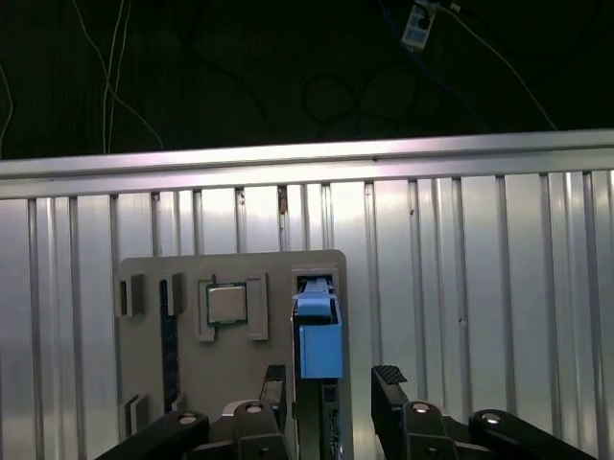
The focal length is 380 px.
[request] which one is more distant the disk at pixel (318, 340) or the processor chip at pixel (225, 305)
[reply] processor chip
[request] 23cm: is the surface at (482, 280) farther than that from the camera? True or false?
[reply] true
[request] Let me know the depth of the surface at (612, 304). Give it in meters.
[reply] 0.34
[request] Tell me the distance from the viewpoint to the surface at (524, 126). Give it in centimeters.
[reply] 117
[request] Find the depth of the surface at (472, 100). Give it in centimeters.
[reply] 118
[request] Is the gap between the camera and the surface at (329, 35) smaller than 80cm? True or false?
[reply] false
